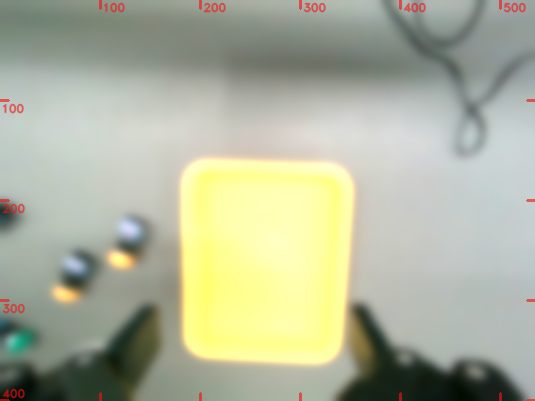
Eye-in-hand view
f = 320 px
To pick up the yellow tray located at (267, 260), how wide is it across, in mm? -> I'd put it at 265 millimetres.
